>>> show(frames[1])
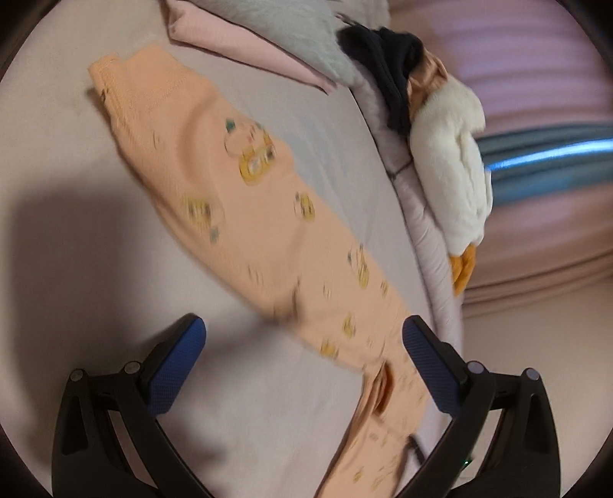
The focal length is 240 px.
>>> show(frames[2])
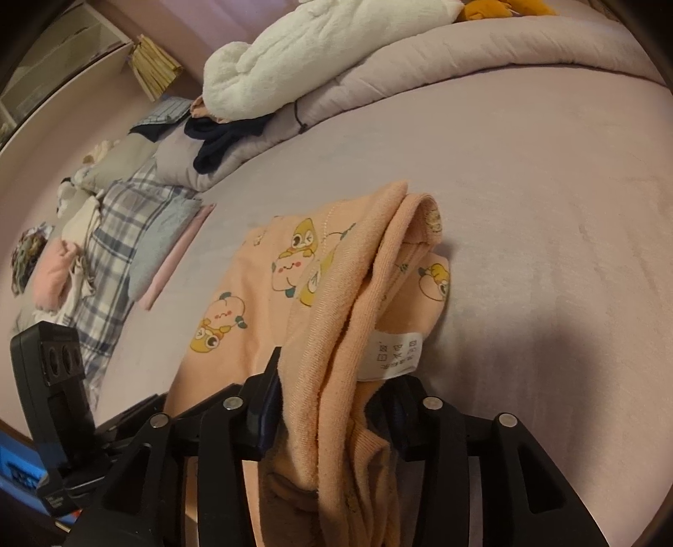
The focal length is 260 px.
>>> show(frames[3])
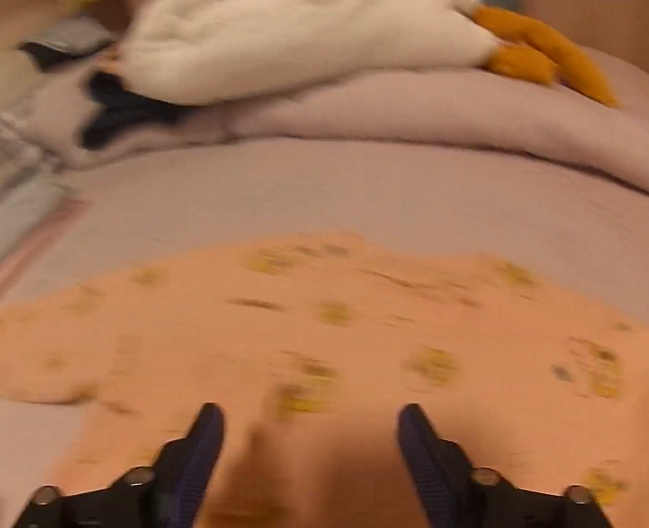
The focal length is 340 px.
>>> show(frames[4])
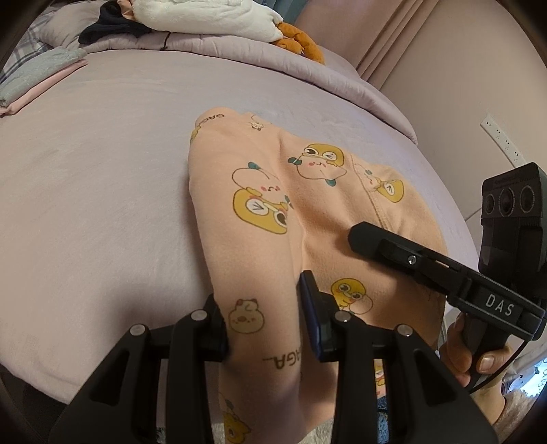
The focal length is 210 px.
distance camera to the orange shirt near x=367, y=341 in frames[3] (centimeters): 19.3
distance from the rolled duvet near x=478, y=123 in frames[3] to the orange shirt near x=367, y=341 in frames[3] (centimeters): 27.8
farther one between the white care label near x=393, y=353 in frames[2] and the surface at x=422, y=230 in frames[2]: surface at x=422, y=230 in frames[2]
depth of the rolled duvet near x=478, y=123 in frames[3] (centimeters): 32.3
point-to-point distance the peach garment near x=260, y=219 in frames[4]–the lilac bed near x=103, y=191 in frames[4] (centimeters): 13.5
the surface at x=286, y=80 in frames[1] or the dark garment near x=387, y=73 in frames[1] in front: surface at x=286, y=80 in frames[1]
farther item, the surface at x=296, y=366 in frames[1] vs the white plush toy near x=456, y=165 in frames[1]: white plush toy near x=456, y=165 in frames[1]
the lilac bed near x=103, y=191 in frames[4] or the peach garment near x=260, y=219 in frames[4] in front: peach garment
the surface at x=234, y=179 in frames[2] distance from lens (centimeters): 50.1
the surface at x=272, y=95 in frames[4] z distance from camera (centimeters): 35.2
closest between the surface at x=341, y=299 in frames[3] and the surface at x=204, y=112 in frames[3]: surface at x=341, y=299 in frames[3]
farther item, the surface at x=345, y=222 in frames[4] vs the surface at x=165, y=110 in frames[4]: surface at x=165, y=110 in frames[4]
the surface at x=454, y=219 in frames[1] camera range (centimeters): 39.5
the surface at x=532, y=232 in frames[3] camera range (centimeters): 25.3
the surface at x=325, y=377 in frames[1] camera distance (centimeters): 17.5
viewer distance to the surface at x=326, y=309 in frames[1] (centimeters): 18.9
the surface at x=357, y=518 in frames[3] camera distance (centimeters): 12.0
